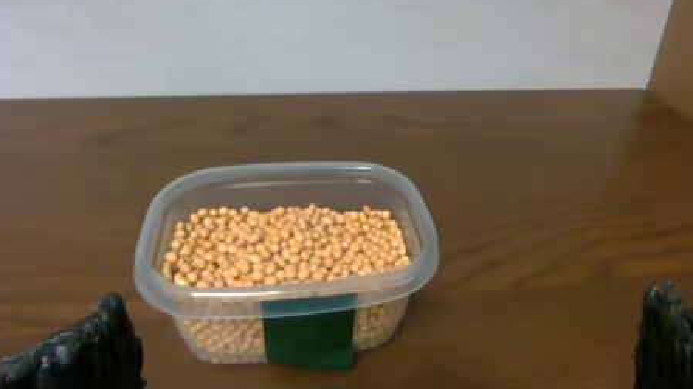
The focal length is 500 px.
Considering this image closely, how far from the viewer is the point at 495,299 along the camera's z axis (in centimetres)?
33.2

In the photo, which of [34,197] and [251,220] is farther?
[34,197]

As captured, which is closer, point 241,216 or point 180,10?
point 241,216

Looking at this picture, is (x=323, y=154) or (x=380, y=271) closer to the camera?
(x=380, y=271)

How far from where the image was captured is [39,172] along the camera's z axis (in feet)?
1.50

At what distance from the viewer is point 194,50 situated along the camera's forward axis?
56.4 centimetres

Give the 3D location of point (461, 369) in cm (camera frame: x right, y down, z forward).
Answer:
(6.6, 9.9, 28.7)

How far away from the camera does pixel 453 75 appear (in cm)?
61.9

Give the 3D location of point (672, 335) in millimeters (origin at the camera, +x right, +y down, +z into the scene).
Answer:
(56, 24, 84)

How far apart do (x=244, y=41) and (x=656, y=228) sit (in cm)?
45.3

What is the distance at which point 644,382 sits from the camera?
9.6 centimetres

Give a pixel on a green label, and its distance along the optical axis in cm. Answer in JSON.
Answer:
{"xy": [309, 330], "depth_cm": 26.1}

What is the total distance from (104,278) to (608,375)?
1.055 ft

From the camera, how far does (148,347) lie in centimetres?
30.1

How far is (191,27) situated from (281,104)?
0.13 meters

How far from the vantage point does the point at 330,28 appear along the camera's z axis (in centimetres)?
56.9

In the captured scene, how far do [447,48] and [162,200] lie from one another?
421 millimetres

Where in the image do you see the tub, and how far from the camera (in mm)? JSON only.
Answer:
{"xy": [399, 258], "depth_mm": 273}

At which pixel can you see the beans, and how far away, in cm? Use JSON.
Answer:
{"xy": [282, 242], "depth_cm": 28.6}

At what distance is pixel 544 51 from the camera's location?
0.62m
